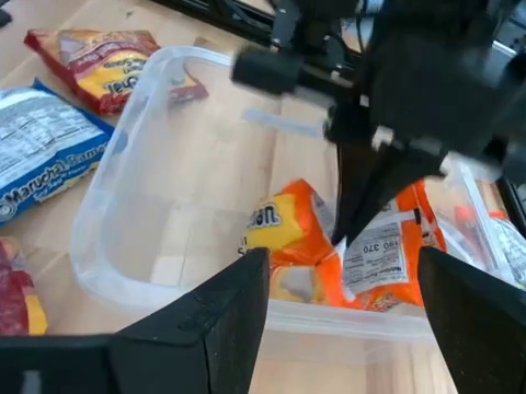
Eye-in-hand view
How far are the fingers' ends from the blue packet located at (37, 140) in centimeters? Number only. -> 28.6
